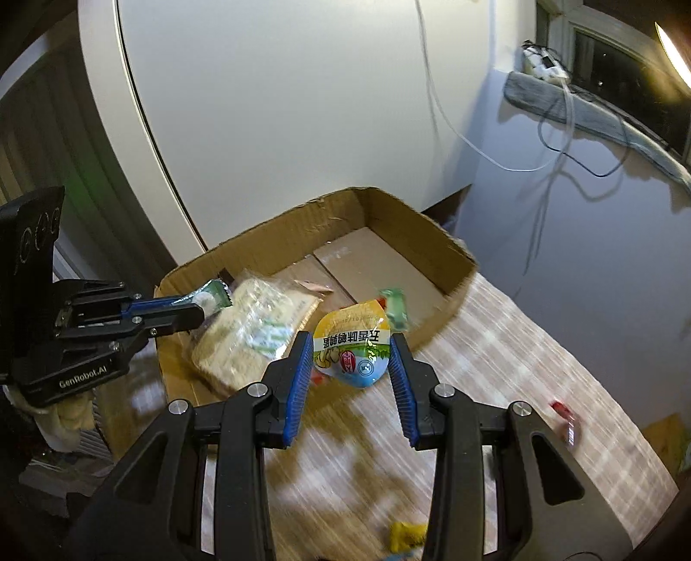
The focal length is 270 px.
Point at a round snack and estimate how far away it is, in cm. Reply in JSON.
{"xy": [351, 338], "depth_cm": 11.8}
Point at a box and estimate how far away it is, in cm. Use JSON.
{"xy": [389, 246], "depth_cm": 30.2}
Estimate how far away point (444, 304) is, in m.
0.176
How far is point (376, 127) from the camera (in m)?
0.350
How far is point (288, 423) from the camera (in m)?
0.069
